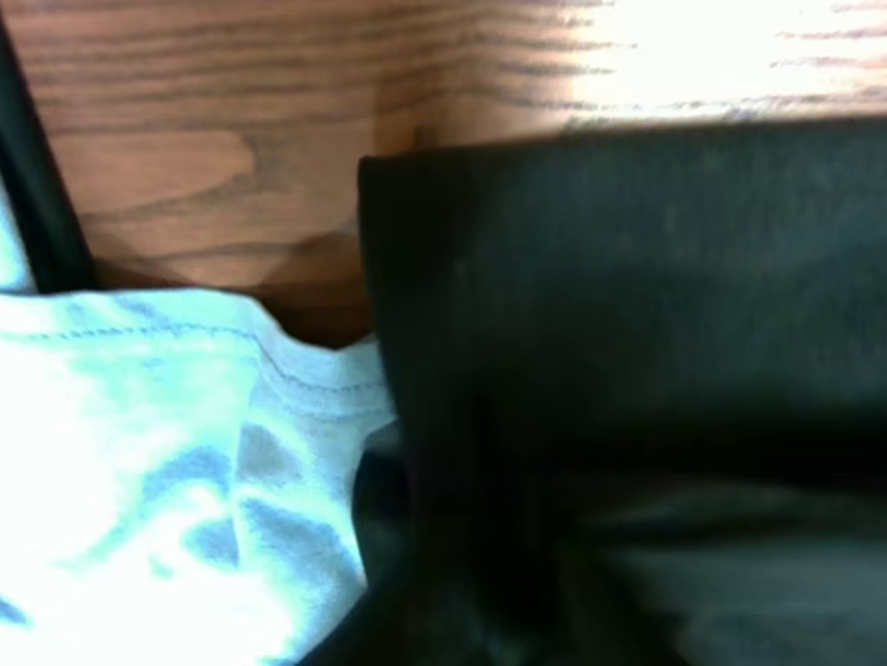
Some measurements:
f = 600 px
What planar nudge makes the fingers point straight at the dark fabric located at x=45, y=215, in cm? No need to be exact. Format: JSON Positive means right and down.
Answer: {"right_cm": -10, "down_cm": -4}
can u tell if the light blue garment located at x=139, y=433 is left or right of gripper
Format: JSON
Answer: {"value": "left"}
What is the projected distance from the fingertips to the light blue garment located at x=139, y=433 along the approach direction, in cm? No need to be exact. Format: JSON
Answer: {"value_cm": 5}
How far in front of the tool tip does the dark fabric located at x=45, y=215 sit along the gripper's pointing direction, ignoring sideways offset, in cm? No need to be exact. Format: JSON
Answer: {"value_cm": 5}
